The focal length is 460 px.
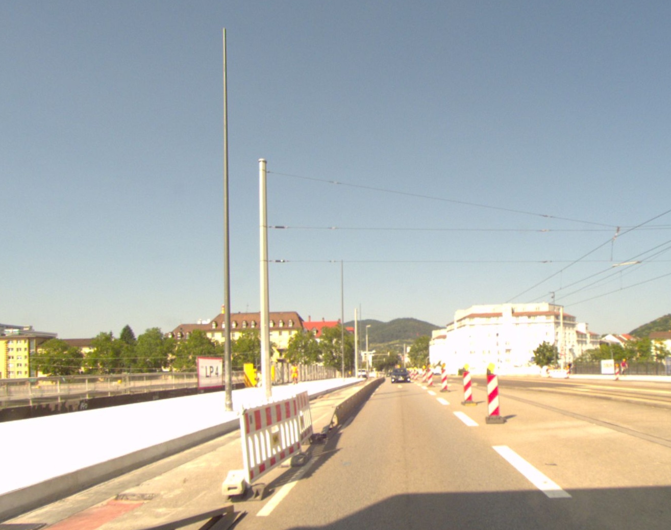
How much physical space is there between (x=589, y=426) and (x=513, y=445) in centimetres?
298

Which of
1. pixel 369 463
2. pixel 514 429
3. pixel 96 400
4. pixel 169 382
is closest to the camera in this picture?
pixel 369 463

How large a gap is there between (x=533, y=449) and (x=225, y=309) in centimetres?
1037

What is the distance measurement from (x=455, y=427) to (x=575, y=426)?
287 centimetres

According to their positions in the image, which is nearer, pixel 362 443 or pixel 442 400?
pixel 362 443

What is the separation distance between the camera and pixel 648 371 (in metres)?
45.7

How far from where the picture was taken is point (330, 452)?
27.6 ft

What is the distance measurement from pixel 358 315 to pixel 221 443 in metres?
53.9

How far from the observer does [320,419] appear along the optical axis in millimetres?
14031

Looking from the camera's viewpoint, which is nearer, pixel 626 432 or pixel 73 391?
pixel 626 432

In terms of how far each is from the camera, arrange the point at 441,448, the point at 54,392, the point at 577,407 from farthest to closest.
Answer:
the point at 54,392 → the point at 577,407 → the point at 441,448

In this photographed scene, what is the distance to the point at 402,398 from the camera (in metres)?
20.3

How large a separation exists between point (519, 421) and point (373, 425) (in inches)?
153

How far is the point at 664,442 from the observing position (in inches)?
294

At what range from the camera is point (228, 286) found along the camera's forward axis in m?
15.3

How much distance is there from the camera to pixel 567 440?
814cm

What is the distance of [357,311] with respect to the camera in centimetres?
6436

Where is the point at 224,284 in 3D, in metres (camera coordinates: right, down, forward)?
(-3.32, 0.67, 15.27)

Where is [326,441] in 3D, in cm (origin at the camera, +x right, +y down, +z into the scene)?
(-18, 361, 925)

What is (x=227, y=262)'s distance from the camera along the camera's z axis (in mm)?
15503

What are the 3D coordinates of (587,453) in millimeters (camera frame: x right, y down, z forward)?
(4280, 3093, 6918)

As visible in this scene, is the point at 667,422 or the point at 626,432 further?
the point at 667,422

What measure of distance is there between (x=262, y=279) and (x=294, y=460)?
503 inches
